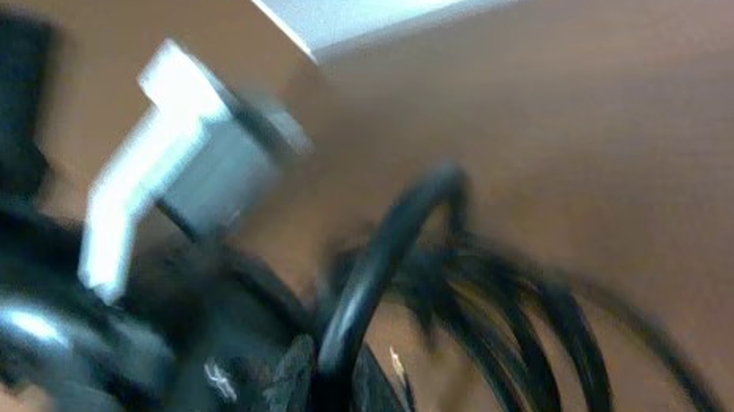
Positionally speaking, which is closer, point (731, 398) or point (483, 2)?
point (731, 398)

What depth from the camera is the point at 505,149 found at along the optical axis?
421mm

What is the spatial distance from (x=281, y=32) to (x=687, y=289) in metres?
0.822

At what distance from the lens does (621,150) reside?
0.342 meters

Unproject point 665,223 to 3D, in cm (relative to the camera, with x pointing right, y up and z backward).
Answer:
(16.5, -0.9, -29.4)

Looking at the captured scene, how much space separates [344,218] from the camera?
53.0 cm

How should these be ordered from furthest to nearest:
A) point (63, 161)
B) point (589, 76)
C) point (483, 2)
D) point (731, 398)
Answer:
point (63, 161), point (483, 2), point (589, 76), point (731, 398)

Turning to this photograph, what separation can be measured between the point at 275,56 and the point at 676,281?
0.797 m

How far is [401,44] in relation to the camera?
687 mm

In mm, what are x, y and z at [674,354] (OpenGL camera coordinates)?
(145, -70, -253)

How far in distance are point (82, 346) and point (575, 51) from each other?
1.384 feet

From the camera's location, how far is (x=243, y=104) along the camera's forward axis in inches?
5.89

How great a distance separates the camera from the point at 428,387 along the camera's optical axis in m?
0.338

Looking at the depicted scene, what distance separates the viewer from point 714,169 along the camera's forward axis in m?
0.292

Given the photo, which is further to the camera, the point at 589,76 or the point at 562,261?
the point at 589,76

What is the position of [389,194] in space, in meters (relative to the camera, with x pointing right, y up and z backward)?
(0.020, 0.011, -0.500)

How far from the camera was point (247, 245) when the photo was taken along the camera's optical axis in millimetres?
658

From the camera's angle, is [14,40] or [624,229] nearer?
[14,40]

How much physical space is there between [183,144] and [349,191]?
407mm

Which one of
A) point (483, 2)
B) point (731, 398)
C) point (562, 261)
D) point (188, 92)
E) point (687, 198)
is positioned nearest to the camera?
point (188, 92)

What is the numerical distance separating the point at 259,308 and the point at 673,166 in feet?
0.859

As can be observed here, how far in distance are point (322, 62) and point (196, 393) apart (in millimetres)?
780

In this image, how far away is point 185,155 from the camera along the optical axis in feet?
0.487
